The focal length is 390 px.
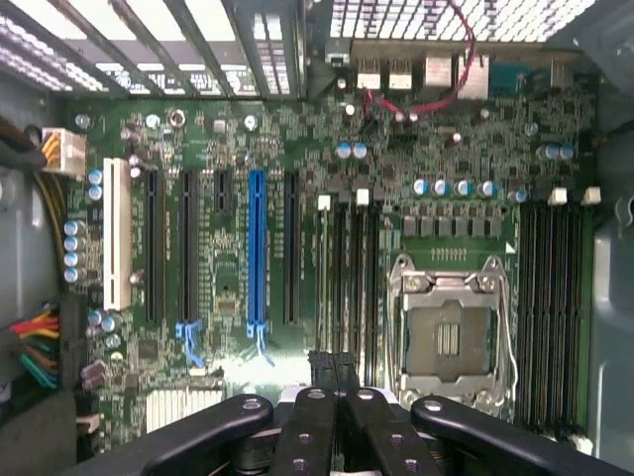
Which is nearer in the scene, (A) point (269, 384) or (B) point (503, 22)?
(B) point (503, 22)

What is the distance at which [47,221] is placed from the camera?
22.3 cm

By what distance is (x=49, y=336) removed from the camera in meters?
0.21

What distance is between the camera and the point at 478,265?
237 mm

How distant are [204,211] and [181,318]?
0.06m

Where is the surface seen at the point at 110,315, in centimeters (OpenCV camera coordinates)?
(-12.2, 4.4, 23.0)

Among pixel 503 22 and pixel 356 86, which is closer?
pixel 503 22

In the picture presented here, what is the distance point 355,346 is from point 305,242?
0.227ft

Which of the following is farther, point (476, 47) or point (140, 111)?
point (140, 111)

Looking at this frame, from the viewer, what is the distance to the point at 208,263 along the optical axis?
9.19 inches

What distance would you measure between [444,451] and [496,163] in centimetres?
18.9

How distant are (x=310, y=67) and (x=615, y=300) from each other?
0.22 meters

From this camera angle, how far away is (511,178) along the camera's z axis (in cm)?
23.5

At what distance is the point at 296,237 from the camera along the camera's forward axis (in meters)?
0.23

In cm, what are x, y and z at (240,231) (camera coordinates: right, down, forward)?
(-4.5, -0.7, 23.3)

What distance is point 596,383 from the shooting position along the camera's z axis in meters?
0.23

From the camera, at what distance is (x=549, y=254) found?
0.23 metres
